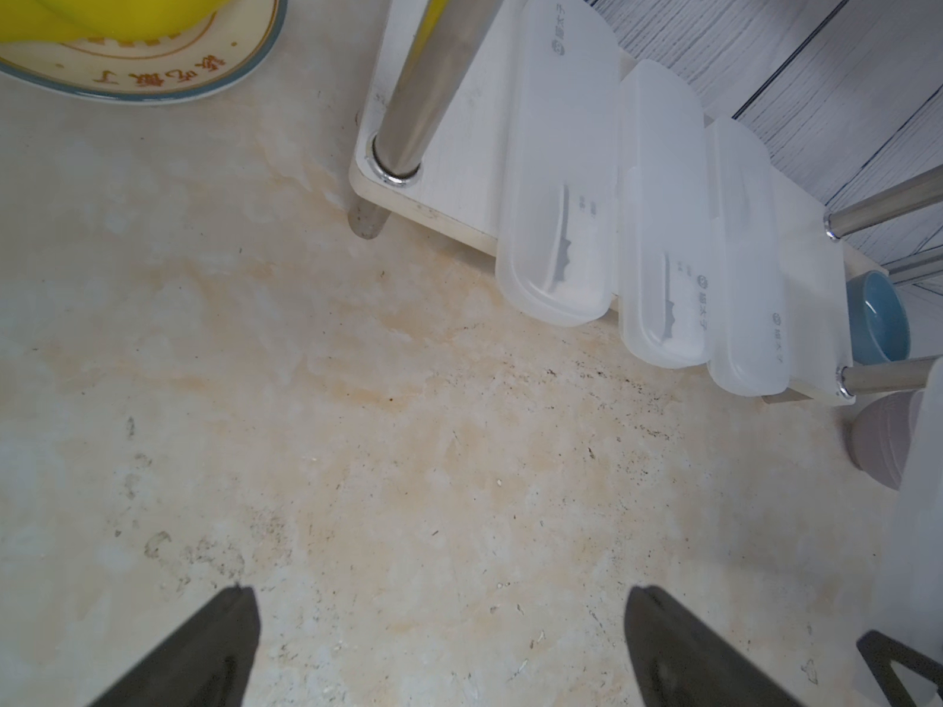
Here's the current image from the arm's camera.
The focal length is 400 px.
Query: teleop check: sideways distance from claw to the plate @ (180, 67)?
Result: 0.140 meters to the left, approximately.
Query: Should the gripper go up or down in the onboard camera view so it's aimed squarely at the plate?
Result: Needs to go up.
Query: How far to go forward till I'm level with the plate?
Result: Approximately 0.210 meters.
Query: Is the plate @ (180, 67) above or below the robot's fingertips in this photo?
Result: The plate @ (180, 67) appears above the robot's fingertips in the photo.
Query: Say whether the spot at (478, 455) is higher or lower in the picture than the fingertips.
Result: In the picture, the spot at (478, 455) appears higher than the fingertips.
